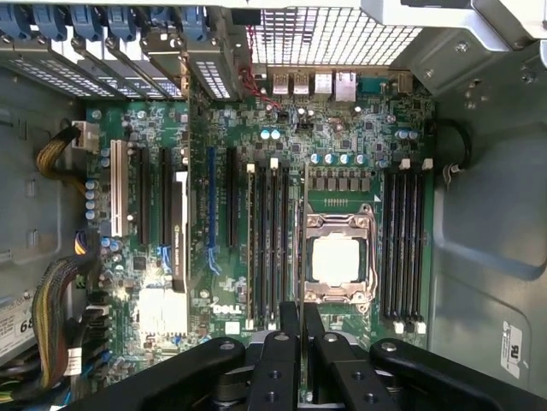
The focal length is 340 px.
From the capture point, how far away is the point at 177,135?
0.309 meters

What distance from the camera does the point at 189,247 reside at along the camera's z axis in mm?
243

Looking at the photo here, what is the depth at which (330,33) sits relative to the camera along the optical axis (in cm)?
21.2

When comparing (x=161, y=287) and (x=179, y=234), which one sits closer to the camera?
(x=179, y=234)

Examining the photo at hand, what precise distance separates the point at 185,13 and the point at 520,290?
0.252 meters

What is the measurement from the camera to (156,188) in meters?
0.311

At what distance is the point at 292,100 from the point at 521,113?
17.4 centimetres

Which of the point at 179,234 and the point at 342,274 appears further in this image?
the point at 342,274

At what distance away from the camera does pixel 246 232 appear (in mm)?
314

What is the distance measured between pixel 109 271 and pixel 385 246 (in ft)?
0.850

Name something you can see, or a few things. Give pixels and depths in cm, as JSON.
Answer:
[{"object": "CPU socket", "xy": [336, 259], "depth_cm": 30.7}, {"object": "motherboard", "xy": [342, 128], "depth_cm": 30.0}]

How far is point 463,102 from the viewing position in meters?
0.263

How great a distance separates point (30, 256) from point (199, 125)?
16.1 cm

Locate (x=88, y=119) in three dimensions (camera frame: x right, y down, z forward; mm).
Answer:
(-170, -83, 308)

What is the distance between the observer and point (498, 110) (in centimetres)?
22.1

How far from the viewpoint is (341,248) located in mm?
307

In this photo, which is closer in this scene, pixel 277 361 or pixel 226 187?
pixel 277 361

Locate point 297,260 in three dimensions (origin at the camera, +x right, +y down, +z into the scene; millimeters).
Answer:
(23, 47, 310)
